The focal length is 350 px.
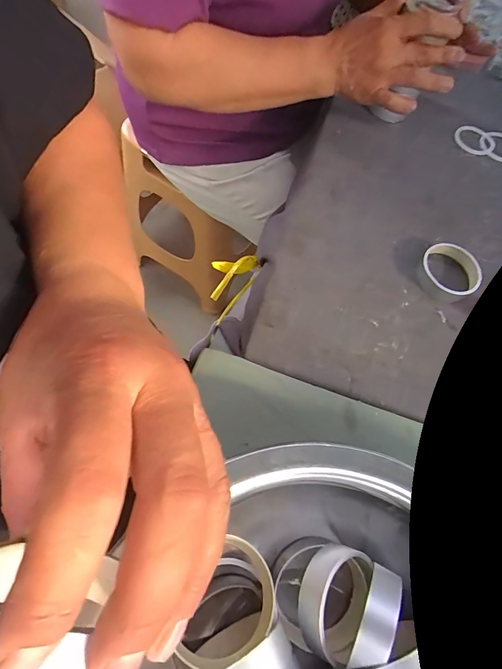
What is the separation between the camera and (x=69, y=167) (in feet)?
0.721

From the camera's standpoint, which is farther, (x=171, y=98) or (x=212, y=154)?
(x=212, y=154)

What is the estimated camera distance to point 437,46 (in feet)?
1.247

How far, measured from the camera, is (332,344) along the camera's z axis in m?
0.341

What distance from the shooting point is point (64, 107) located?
0.235m

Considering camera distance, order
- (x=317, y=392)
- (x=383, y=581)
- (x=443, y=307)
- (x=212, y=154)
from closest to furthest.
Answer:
(x=383, y=581)
(x=317, y=392)
(x=443, y=307)
(x=212, y=154)

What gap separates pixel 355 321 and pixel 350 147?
236 millimetres

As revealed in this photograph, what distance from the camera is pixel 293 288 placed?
35.9 centimetres

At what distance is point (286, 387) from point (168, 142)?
47.6 cm

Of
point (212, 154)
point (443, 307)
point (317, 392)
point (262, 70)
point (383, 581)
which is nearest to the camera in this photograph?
point (383, 581)

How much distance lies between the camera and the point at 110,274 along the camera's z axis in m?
0.187

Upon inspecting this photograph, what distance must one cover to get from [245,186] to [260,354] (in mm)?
359

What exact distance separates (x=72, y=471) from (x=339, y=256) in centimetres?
34.9

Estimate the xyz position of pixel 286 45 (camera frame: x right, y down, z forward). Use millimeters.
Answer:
(41, -330, 403)

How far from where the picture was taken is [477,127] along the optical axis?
476 mm

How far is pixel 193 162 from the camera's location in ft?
1.947

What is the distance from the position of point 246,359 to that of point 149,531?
241mm

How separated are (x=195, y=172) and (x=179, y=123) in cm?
7.6

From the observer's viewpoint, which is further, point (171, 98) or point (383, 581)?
point (171, 98)

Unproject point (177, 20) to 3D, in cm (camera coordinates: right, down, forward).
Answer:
(-7.9, -33.7, 37.9)

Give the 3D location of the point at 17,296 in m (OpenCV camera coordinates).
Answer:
(-0.117, -0.019, 0.177)

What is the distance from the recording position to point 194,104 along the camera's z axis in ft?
1.441

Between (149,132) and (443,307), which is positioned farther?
(149,132)
